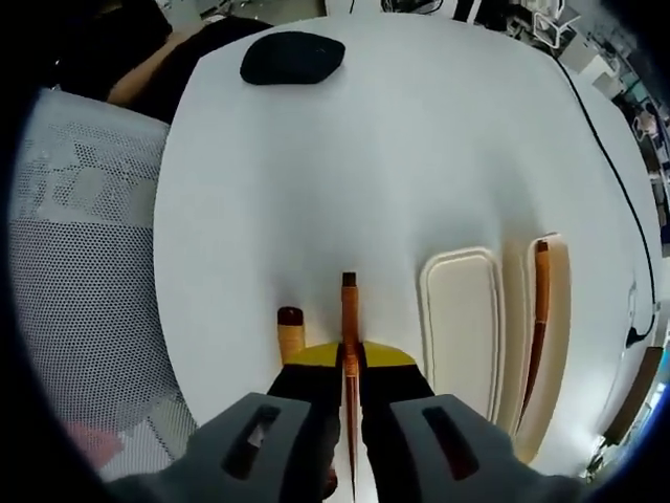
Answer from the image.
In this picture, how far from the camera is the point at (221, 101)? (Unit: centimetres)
Depth: 15.4 centimetres.

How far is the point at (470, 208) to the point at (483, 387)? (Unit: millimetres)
Just about 127 millimetres.

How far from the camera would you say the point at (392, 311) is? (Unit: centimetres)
The point at (392, 311) sits about 12.4 centimetres away.

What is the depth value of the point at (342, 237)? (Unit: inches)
Close to 5.2 inches.

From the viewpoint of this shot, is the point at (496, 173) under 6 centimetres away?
No

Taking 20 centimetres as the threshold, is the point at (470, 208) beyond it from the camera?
No

